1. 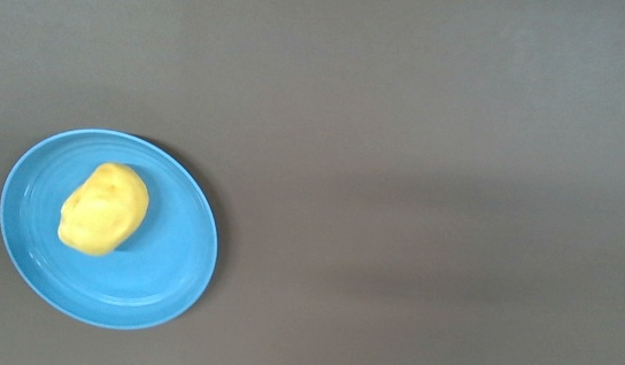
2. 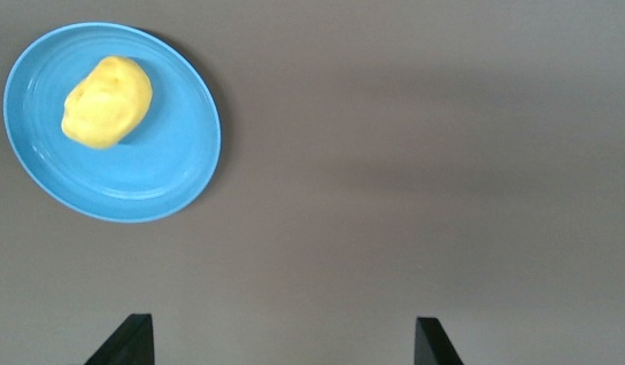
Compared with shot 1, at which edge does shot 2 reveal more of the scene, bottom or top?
bottom
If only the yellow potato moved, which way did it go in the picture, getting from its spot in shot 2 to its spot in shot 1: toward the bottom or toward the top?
toward the bottom
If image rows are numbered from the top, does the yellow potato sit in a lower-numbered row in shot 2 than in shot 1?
yes
